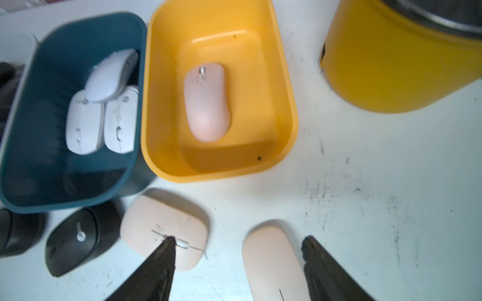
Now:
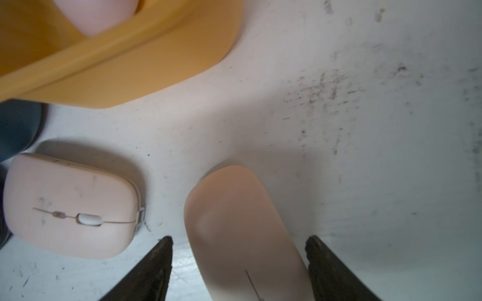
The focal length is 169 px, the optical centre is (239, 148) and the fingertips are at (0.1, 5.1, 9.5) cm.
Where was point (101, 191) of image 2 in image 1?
[191, 227]
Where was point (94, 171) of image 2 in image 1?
[189, 214]
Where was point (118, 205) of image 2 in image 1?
[199, 238]
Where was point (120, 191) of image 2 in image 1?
[201, 229]
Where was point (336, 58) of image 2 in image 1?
[325, 177]
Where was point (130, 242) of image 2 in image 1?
[197, 263]
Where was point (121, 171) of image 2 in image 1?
[201, 217]
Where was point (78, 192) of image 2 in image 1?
[179, 225]
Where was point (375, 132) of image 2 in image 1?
[345, 221]
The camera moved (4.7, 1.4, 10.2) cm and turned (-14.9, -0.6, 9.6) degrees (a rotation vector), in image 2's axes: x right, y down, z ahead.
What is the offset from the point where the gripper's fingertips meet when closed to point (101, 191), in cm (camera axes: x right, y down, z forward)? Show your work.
Same point in image 1: (191, 227)
Lens distortion: small
With the camera's turn undone = (191, 227) rotated by (14.9, 0.6, -9.6) degrees = (206, 184)
Shift in x = 206 - 101 = 105 px
Pixels from centre = 206 - 239 = -33 px
Depth = (focal length · move right - pixels from centre · move ahead) / shift = (169 · 4.7 - (-33) · 10.2) / 105 = (794.3 - (-336.6)) / 105 = 1130.9 / 105 = 10.8 cm
Right of the camera ≈ -8.9 cm
Down from the camera ≈ 2.5 cm
From the fingertips = (right, down, depth) - fingertips = (-8.9, 2.5, 10.8) - (0.1, 5.1, 9.5) = (-9.0, -2.6, 1.3) cm
Would closing now pinch that exact spot? no
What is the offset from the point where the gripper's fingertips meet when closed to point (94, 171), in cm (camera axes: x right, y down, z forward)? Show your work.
Same point in image 1: (189, 214)
Lens distortion: small
With the camera's turn undone = (189, 214) rotated by (14.9, 0.6, -9.6) degrees = (202, 174)
Shift in x = 202 - 94 = 108 px
Pixels from centre = 202 - 239 = -37 px
Depth = (focal length · move right - pixels from centre · move ahead) / shift = (169 · 4.7 - (-37) · 10.2) / 108 = (794.3 - (-377.4)) / 108 = 1171.7 / 108 = 10.8 cm
Right of the camera ≈ -9.3 cm
Down from the camera ≈ 1.3 cm
From the fingertips = (right, down, depth) - fingertips = (-9.3, 1.3, 10.8) - (0.1, 5.1, 9.5) = (-9.4, -3.8, 1.3) cm
Would closing now pinch that exact spot? no
